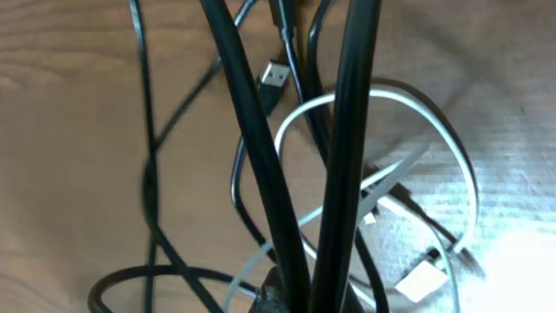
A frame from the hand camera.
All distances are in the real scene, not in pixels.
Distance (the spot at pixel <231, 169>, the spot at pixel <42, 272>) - 355 mm
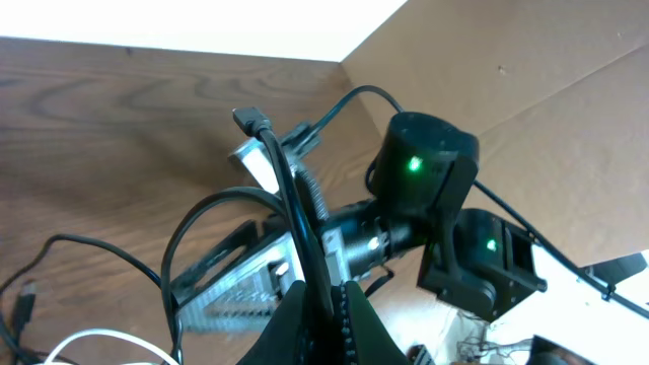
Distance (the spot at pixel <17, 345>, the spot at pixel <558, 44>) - 1022 mm
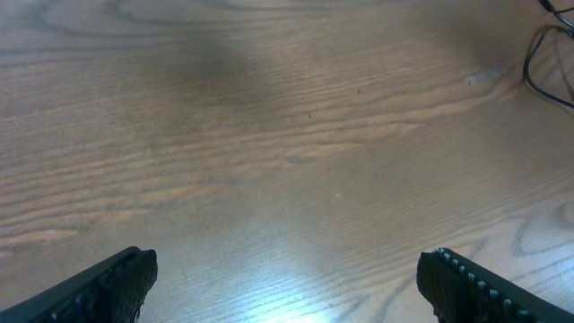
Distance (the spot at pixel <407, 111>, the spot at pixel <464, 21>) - 197 mm
